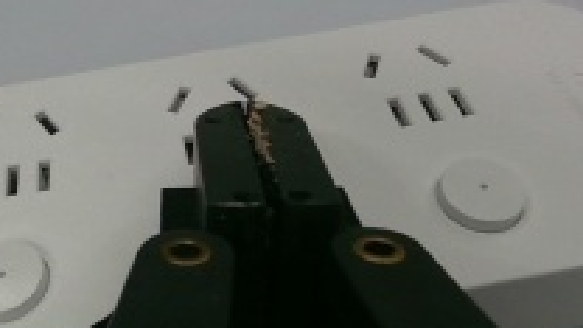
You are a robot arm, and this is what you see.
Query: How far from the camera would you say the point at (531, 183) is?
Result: It's about 11.7 cm away.
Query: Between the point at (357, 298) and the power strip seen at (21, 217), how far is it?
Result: Close to 7.0 cm.
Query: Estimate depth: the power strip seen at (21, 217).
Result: It's 10.7 cm away.
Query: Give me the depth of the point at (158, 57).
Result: I'd estimate 18.6 cm.
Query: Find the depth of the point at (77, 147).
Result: 11.8 cm.
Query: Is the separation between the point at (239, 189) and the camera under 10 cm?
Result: Yes.
